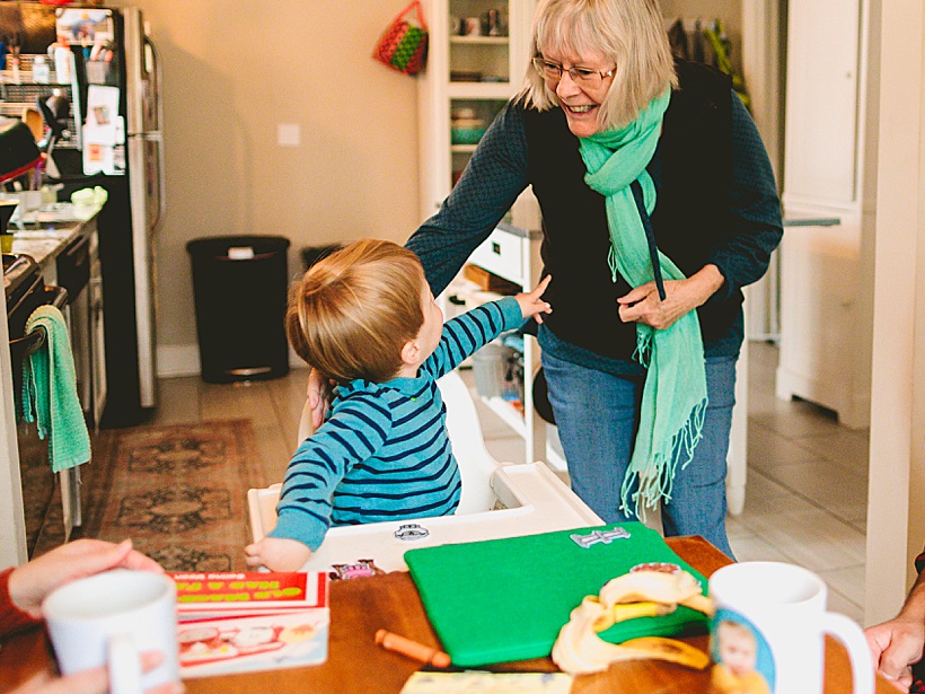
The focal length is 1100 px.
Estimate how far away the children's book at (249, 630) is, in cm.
97.8
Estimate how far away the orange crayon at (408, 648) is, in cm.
91.7
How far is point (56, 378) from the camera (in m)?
2.465
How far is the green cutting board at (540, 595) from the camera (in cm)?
102.3
